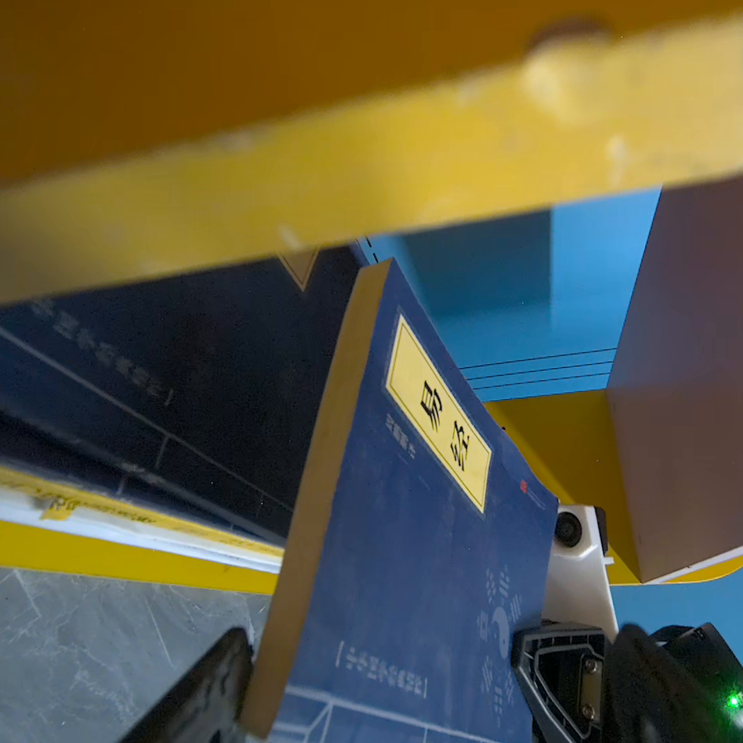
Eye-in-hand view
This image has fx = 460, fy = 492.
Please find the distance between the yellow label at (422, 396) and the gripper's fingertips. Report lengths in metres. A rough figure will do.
0.07 metres.
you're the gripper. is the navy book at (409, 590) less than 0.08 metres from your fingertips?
Yes.
